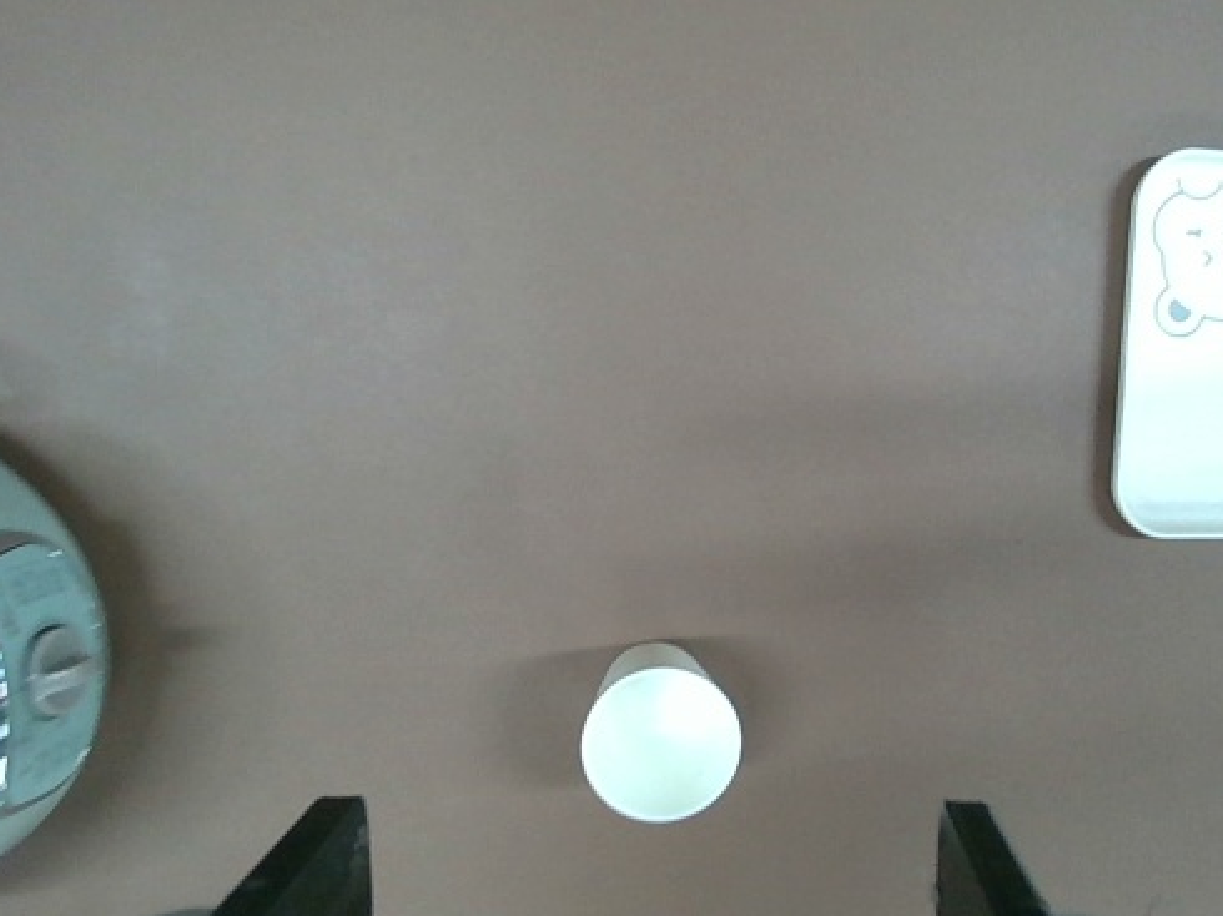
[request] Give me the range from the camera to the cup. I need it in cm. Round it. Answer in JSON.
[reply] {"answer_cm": 46}
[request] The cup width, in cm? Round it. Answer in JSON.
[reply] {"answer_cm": 8}
